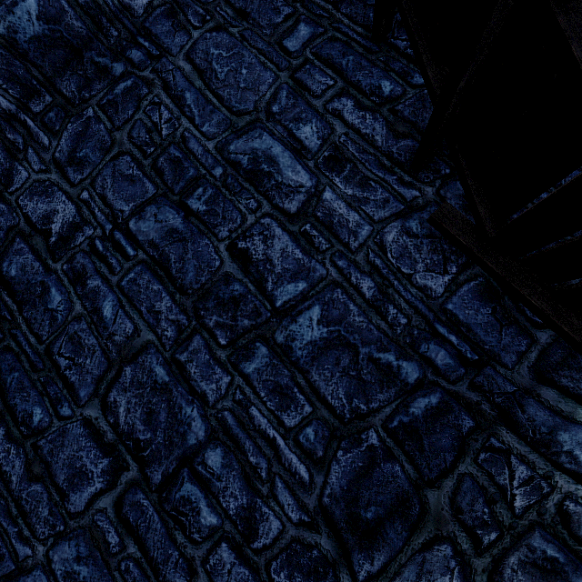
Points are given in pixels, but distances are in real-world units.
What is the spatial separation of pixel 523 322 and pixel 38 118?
5.65 metres

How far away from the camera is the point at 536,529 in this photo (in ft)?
4.77

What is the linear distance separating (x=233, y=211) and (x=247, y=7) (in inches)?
96.7

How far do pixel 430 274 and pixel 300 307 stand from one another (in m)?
1.18

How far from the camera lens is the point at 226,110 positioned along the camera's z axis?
10.4ft

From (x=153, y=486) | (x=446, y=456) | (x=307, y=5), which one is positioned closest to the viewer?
(x=446, y=456)

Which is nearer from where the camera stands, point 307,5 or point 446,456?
point 446,456

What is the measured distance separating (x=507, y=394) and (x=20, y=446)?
455 cm

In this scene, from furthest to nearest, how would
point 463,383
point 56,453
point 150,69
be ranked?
1. point 150,69
2. point 56,453
3. point 463,383

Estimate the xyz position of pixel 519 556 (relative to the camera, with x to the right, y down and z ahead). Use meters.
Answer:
(1.11, 1.29, 1.41)

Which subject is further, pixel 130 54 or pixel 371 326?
pixel 130 54

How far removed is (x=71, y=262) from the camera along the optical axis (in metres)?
3.21

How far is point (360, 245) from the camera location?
2.69 meters

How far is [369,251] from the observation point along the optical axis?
8.73ft

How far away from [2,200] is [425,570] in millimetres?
5409

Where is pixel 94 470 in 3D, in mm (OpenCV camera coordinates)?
(-1892, 1726, 2797)

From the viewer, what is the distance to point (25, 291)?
10.7ft

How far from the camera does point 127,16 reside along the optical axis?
138 inches

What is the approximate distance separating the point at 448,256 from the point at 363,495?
2.10 meters

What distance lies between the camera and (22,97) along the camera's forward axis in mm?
3490

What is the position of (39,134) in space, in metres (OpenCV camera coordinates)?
(-3.09, -1.93, 3.58)

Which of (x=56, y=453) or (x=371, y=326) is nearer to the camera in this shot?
(x=371, y=326)

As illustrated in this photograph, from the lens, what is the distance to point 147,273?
302 centimetres
